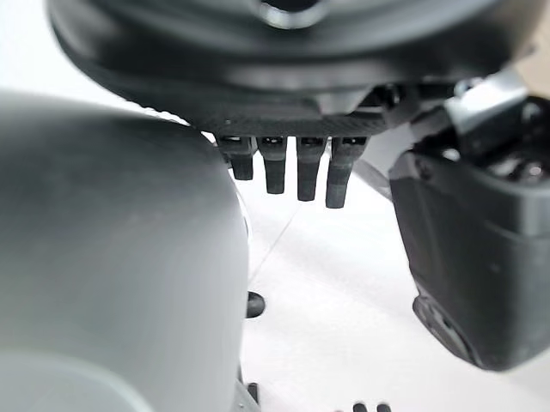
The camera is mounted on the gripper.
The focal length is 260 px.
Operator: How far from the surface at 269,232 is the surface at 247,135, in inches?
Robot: 19.9 inches
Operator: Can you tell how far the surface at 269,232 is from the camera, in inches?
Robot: 23.1 inches
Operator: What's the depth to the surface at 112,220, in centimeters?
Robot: 8.8 centimeters
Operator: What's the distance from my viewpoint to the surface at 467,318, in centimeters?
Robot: 6.8 centimeters
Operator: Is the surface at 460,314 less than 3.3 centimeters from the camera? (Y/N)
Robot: N
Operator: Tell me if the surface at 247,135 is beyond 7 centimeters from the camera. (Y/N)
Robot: Y
